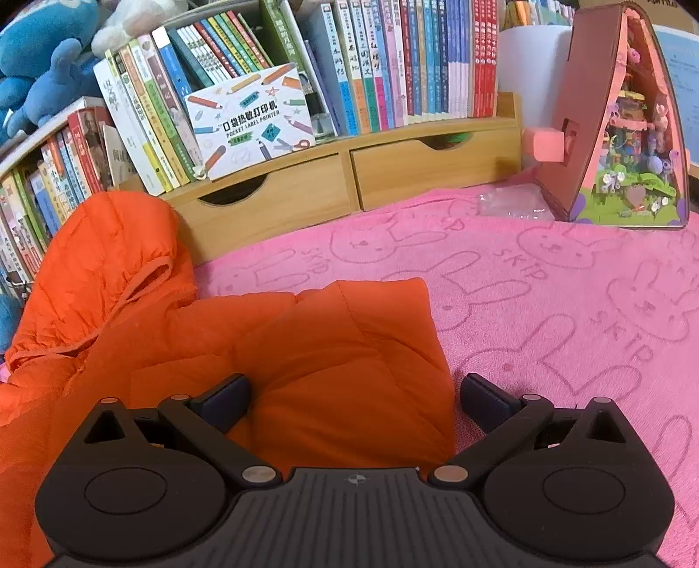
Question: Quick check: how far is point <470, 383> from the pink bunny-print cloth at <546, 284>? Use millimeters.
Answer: It comes to 132mm.

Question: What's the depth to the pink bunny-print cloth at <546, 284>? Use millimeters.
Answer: It's about 203mm away.

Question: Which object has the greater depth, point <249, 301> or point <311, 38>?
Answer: Point <311, 38>, by depth.

